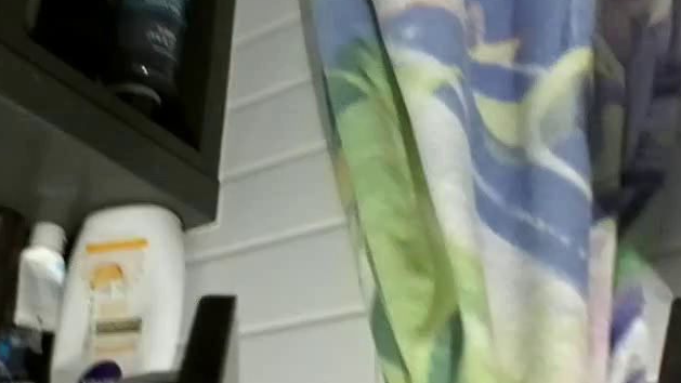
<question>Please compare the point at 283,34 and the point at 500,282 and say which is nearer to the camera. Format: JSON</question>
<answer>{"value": "point at 500,282"}</answer>
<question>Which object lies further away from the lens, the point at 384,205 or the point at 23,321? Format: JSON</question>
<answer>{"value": "point at 23,321"}</answer>
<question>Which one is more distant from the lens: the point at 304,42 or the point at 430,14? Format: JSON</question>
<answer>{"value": "point at 304,42"}</answer>
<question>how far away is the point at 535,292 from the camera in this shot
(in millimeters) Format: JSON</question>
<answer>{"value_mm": 377}</answer>
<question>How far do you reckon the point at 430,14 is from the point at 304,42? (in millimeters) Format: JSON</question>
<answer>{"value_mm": 310}</answer>
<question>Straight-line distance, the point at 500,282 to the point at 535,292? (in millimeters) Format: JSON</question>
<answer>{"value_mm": 16}</answer>
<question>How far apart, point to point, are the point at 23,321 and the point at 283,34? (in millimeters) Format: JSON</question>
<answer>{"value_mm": 342}</answer>
